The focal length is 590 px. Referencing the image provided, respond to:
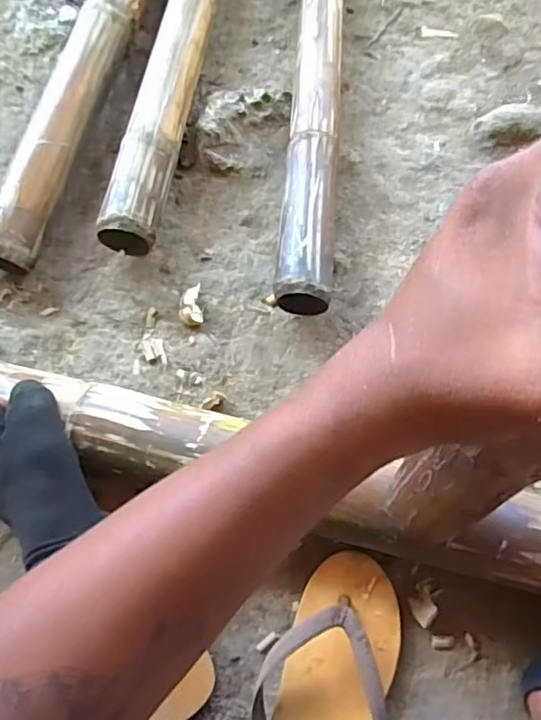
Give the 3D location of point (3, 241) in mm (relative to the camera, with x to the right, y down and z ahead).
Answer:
(-276, -124, 624)

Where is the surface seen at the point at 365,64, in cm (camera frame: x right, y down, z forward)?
(12.4, -38.4, 73.9)

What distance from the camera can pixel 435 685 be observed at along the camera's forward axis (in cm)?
51.2

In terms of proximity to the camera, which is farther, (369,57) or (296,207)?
(369,57)

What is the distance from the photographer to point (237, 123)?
684 mm

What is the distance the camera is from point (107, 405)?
0.522 meters

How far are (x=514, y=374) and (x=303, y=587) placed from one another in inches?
17.22

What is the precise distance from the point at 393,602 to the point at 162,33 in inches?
26.75

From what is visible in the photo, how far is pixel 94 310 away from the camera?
0.652 meters

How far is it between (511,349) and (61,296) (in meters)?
0.593

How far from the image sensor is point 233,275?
0.643m

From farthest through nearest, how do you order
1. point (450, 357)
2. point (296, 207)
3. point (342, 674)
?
point (296, 207) > point (342, 674) > point (450, 357)

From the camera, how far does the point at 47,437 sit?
49.4cm

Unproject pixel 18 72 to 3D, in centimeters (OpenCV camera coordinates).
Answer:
(-32.8, -37.7, 77.4)

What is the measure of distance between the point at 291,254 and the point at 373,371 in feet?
1.343

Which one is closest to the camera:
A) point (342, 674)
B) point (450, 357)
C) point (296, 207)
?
point (450, 357)

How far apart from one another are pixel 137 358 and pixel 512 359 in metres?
0.514

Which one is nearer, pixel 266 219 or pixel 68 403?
pixel 68 403

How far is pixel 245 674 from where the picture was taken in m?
0.539

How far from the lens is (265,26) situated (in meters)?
0.779

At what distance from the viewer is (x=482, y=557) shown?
1.546 feet

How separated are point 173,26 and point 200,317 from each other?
367 millimetres
